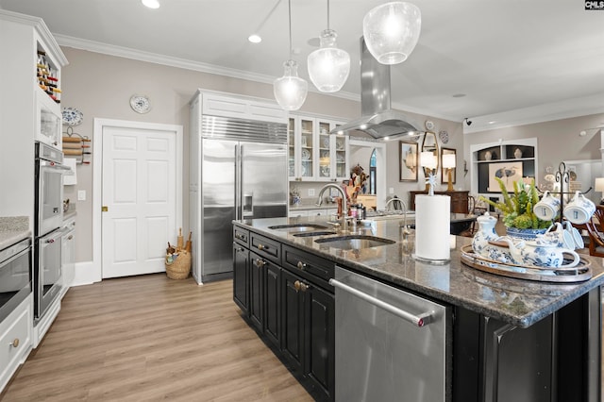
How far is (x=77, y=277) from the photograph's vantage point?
389 cm

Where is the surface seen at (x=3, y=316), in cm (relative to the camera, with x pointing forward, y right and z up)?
(180, -170, -66)

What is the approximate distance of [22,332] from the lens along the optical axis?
207 centimetres

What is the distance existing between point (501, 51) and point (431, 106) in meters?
2.64

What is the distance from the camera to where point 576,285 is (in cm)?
102

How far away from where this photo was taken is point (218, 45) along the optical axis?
401cm

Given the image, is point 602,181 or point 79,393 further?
point 602,181

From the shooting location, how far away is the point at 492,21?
3.47m

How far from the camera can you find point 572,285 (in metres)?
1.02

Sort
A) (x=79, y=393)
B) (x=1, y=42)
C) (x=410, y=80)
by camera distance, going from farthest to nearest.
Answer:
(x=410, y=80) → (x=1, y=42) → (x=79, y=393)

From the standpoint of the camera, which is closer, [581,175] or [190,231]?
[190,231]

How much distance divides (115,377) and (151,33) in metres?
3.56

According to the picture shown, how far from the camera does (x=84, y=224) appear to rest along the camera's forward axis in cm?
396

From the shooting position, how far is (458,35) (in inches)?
148

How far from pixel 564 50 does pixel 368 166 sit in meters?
4.60

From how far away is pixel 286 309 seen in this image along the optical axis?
202 centimetres

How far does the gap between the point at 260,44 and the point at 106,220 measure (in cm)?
300

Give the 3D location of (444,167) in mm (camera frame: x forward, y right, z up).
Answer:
(7402, 3349, 785)

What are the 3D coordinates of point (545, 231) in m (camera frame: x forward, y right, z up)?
(1.16, 0.89, -0.11)

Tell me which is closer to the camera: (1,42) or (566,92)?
(1,42)

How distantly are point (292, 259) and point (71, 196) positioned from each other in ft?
11.1

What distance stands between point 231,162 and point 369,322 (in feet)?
11.0

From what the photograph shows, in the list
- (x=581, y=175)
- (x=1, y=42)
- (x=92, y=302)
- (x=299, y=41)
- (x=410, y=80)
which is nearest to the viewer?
(x=1, y=42)
